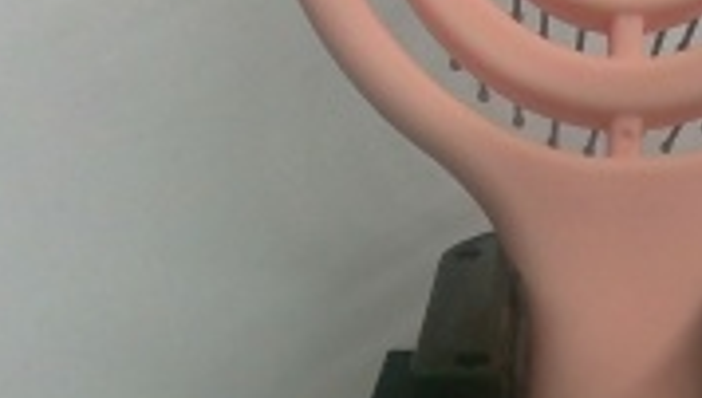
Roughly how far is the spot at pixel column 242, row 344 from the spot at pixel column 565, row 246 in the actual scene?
0.113 m
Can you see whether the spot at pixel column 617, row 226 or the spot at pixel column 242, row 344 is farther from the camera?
the spot at pixel column 242, row 344
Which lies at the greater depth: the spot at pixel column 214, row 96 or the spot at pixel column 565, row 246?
the spot at pixel column 214, row 96
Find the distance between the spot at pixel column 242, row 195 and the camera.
0.194 m
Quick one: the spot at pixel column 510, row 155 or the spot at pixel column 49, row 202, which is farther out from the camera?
the spot at pixel column 49, row 202
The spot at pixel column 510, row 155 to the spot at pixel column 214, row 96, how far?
0.140 m
